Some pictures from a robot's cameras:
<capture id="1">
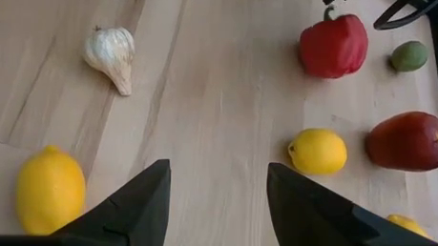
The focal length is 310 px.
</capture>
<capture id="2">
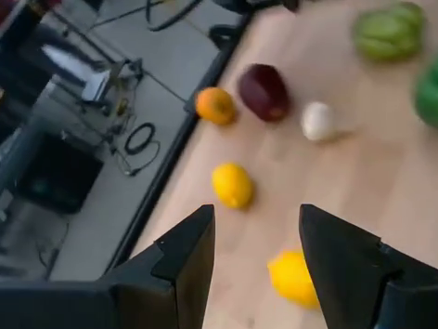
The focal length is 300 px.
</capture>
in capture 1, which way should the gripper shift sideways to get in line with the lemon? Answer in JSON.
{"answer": "left"}
